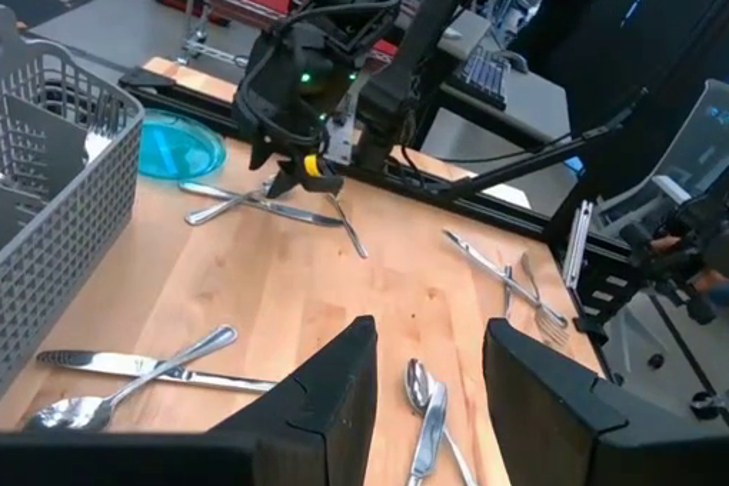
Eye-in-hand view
Measured against the thin metal handle at (222, 338), the spoon at (82, 413) falls to the left in the image.
Sideways direction for the silver knife at (113, 363) to reach alignment with the gripper, in image terms: right.
Toward the spoon at (82, 413), the thin metal handle at (222, 338) must move in the image in this vertical direction: down.
The vertical direction in the image that takes the gripper toward the silver knife at (113, 363) is down.
